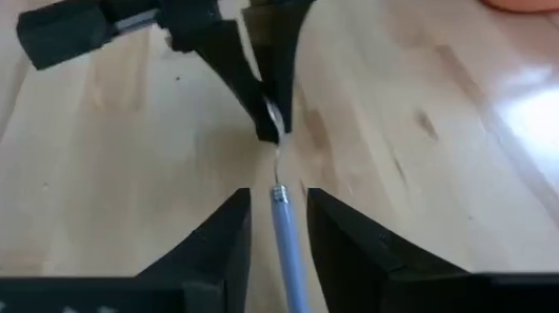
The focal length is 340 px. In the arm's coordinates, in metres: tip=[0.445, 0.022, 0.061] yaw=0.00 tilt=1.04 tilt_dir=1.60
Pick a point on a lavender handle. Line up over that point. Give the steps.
Lavender handle: at (286, 245)
Spot straight below the gripper: (284, 263)
Gap right in the image ≈ 0.002 m
Gap up in the image ≈ 0.008 m
Image right, in the arm's axes = (cos(yaw), sin(yaw)) = (cos(0.00), sin(0.00)) = (1.000, 0.000)
Image up, in the arm's axes = (-sin(yaw), cos(yaw)) = (0.000, 1.000)
Move = gap right × image right + gap up × image up = 0.002 × (1.000, 0.000) + 0.008 × (0.000, 1.000) = (0.002, 0.008) m
Goal = tip + move = (0.445, 0.022) + (0.002, 0.008) = (0.447, 0.030) m
Length of the move = √(0.002² + 0.008²) = 0.008 m
Lined up already (within 0.02 m)? 0.008 < 0.02, so yes
